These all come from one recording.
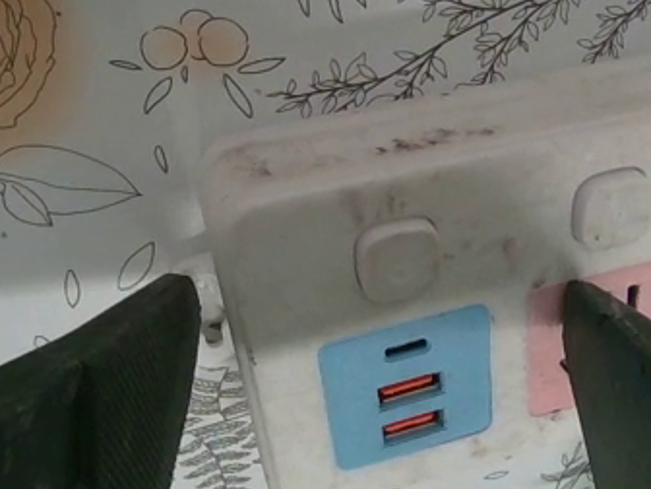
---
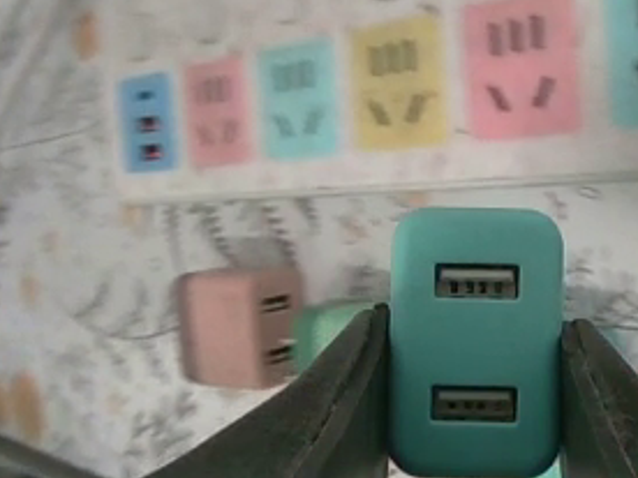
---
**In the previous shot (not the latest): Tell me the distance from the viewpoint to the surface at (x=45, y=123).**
~14.0 cm.

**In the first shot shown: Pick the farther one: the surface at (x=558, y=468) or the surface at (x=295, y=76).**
The surface at (x=558, y=468).

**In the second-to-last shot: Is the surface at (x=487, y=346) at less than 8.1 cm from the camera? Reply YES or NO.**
NO.

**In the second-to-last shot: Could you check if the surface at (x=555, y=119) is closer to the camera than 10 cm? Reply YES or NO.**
NO.

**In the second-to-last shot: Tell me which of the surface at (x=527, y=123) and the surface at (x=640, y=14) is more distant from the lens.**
The surface at (x=640, y=14).

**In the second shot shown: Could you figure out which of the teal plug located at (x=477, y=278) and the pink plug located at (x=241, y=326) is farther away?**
The pink plug.

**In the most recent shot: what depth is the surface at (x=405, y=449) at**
~13.2 cm.

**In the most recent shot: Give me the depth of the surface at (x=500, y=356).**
~13.0 cm.

